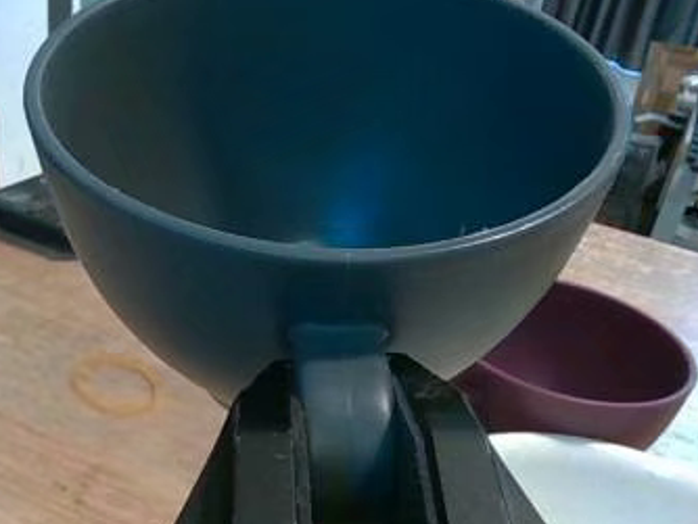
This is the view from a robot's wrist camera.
Prompt: In this picture, how far from the camera is the point at (416, 182)? Answer in a sentence.
Response: That's 17.5 centimetres.

Prompt: The point at (694, 330) — depth? Answer in a sentence.
Response: The point at (694, 330) sits about 49.5 centimetres away.

Prompt: Let me know whether the point at (283, 376) is farther from the camera than 20 centimetres.
Response: No

Prompt: In terms of distance to the camera, which is greater: the point at (187, 53) or the point at (379, 266)? Answer in a sentence.
Response: The point at (187, 53), it's more distant.

Prompt: Tell which is farther away: the point at (285, 378) or the point at (556, 491). Answer in a sentence.
Response: The point at (556, 491) is the farther one.

Prompt: Estimate the true distance between the point at (283, 376) and the point at (694, 330). Tell me briefly.
Response: About 44.6 centimetres, straight-line.

